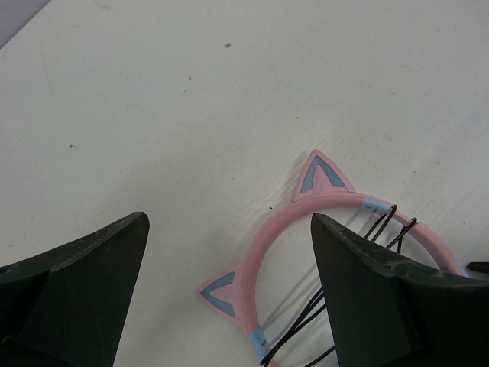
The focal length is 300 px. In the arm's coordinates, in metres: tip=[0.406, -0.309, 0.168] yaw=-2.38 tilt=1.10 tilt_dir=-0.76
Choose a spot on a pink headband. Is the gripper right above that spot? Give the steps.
Pink headband: at (267, 237)
Spot straight below the gripper: (251, 235)
Offset right in the image ≈ 0.015 m
Offset up in the image ≈ -0.003 m
Image right, in the arm's axes = (cos(yaw), sin(yaw)) = (cos(-2.38), sin(-2.38)) = (-0.724, -0.690)
Image up, in the arm's axes = (-sin(yaw), cos(yaw)) = (0.690, -0.724)
Move = offset right · image right + offset up · image up = 0.015 · (-0.724, -0.690) + (-0.003) · (0.690, -0.724) = (-0.013, -0.008) m
Target = tip + move = (0.406, -0.309) + (-0.013, -0.008) = (0.393, -0.317) m
Length of the move = √((-0.013)² + (-0.008)²) = 0.015 m
Lined up (within 0.02 m)? 0.015 < 0.02, so yes
